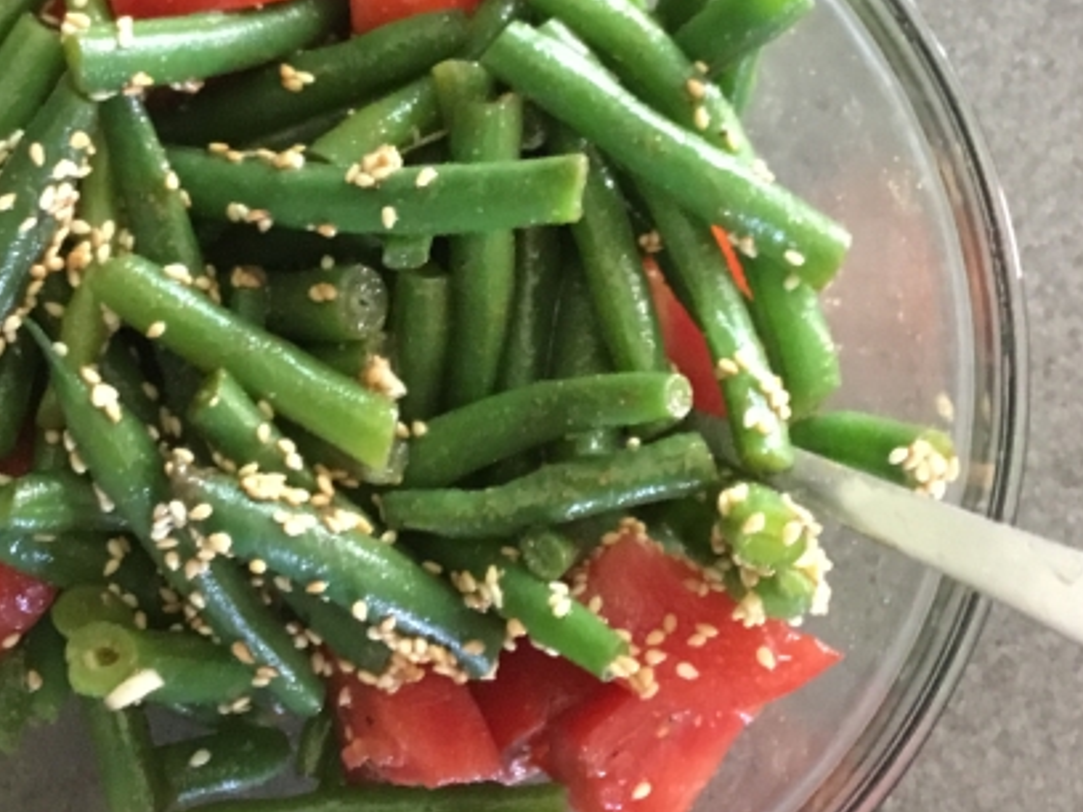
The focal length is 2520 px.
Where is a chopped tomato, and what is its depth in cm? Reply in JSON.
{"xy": [699, 632], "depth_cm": 33.5}
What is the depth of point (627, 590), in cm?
33.8
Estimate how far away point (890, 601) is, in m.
0.37
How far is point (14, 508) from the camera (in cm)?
33.2
